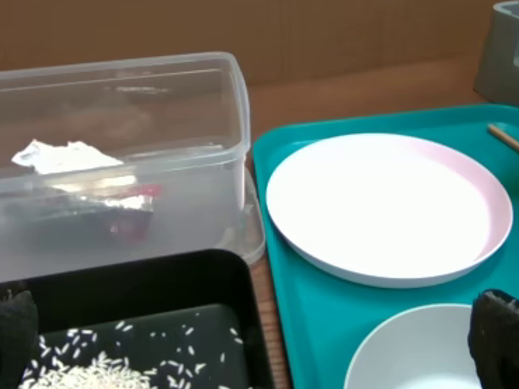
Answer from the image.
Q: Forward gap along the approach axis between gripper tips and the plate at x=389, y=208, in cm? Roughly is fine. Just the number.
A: 24
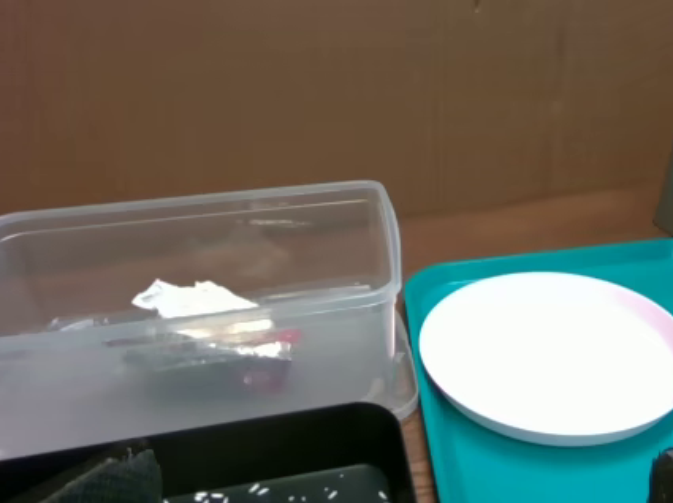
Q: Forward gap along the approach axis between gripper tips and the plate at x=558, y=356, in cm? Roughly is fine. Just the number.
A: 24
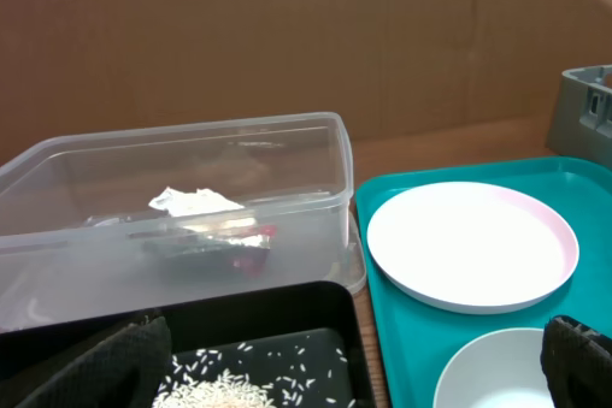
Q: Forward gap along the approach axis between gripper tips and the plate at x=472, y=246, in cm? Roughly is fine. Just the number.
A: 24
